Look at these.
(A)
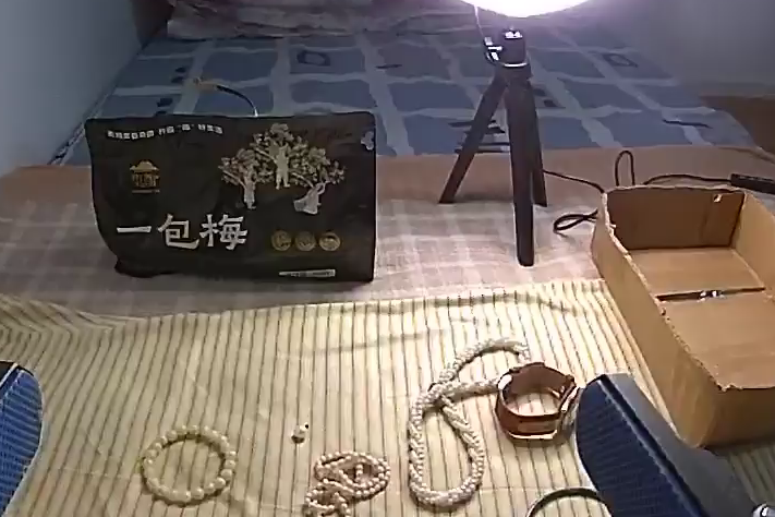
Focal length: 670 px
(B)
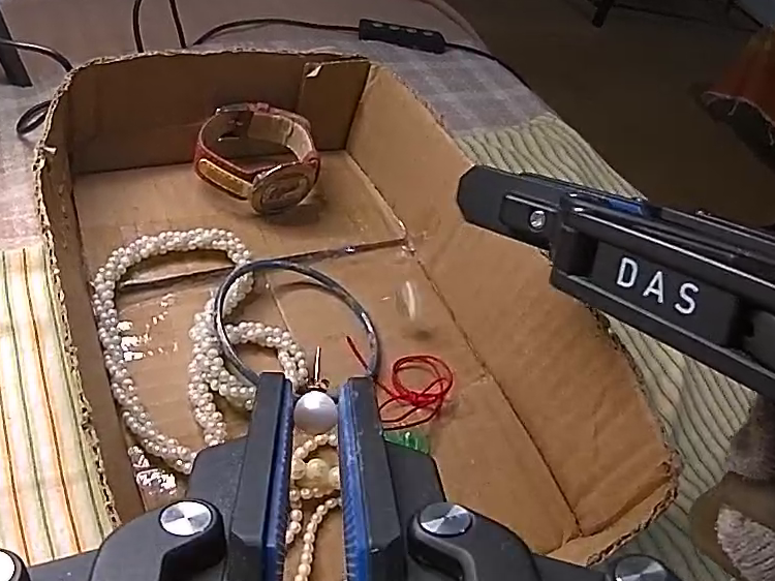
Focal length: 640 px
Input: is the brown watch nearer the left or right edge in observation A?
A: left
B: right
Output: B
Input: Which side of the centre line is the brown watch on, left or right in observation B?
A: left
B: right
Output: A
